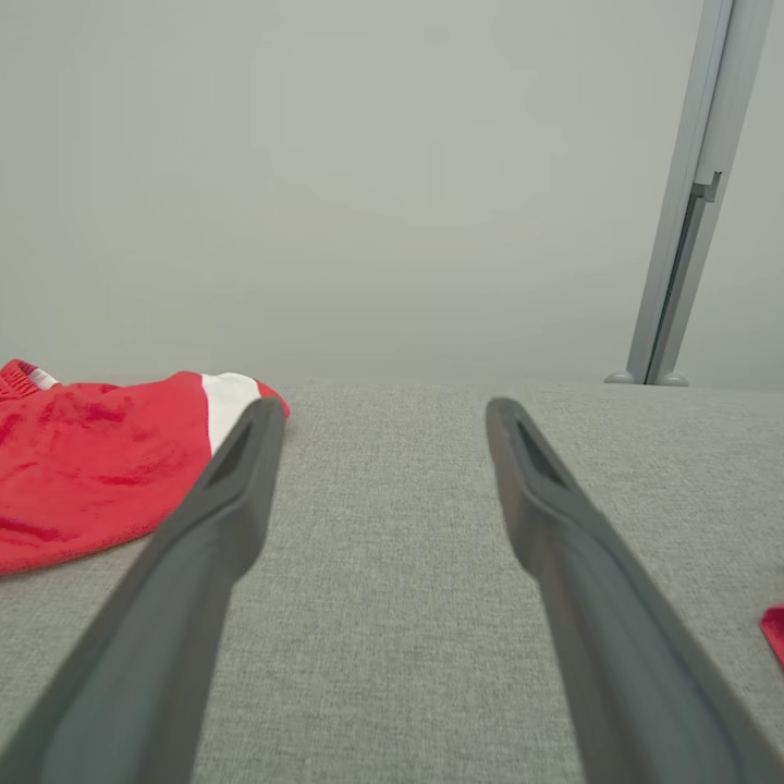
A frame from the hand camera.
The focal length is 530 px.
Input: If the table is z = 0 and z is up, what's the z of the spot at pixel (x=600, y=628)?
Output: 14.3 cm
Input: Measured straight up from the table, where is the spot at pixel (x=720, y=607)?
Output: 0.0 cm
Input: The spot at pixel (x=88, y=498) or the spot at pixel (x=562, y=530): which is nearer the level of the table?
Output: The spot at pixel (x=88, y=498)
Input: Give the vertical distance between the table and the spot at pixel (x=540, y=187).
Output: 10.2 cm
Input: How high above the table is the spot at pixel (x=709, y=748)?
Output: 14.3 cm
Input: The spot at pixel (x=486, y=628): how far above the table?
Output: 0.0 cm
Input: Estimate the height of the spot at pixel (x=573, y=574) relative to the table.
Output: 14.3 cm
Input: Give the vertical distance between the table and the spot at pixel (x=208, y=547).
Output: 14.4 cm
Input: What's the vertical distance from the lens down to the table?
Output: 19.8 cm
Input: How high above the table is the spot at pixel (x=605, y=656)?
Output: 14.2 cm
